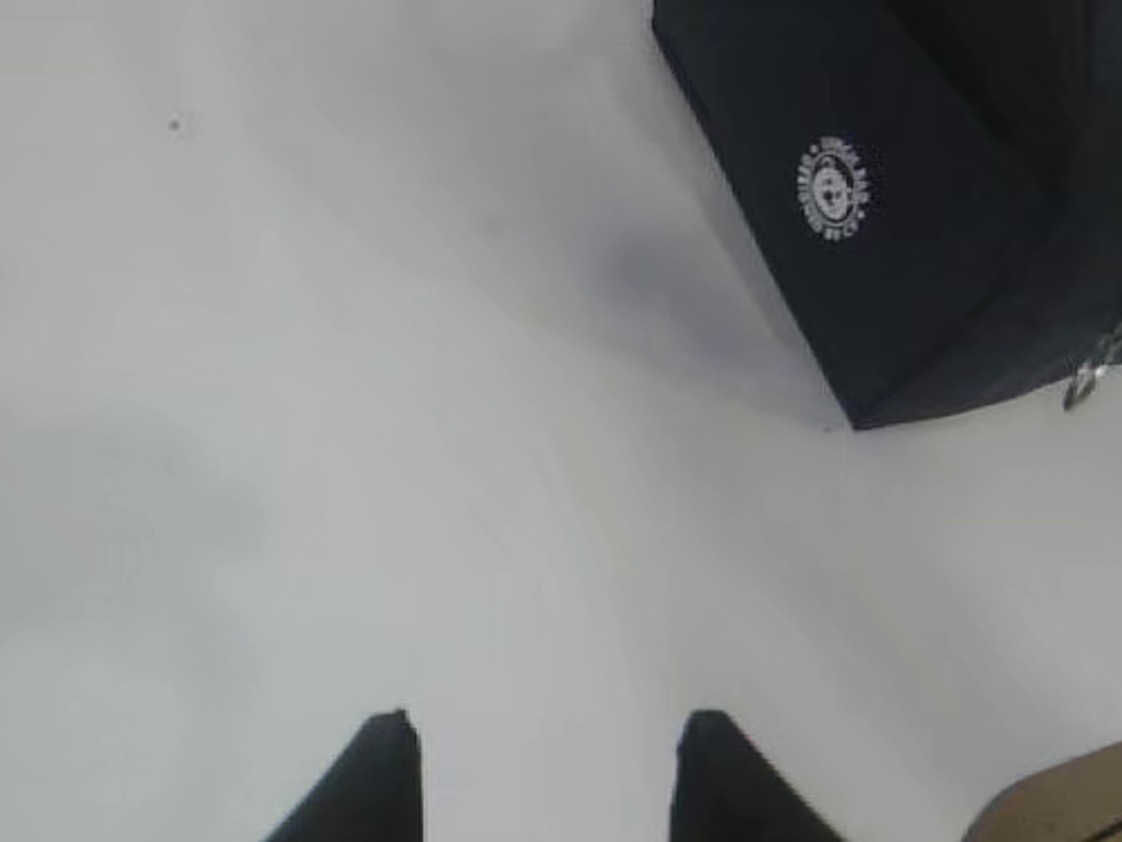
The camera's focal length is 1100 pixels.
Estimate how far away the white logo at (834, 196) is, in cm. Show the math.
True size ≈ 3.4 cm
Opposite edges: (834, 137), (834, 240)
Size in the image = 240 - 137 = 103 px
Depth = focal length × true size / size in the image = 1100 × 3.4 / 103 = 36.3 cm
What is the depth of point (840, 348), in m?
0.400
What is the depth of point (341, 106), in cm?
46.1
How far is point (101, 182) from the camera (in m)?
0.442
